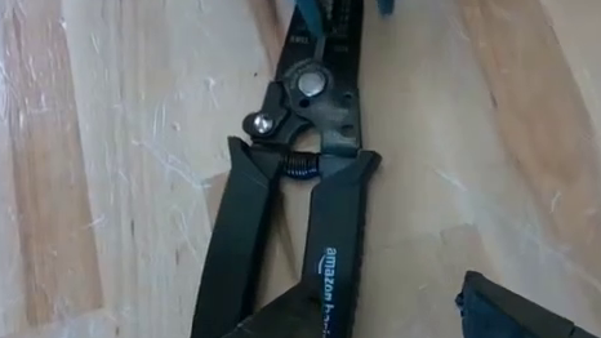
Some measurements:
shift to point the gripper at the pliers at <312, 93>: 26 mm left, 47 mm up
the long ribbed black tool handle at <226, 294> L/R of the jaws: left
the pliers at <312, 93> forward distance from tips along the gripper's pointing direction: 52 mm
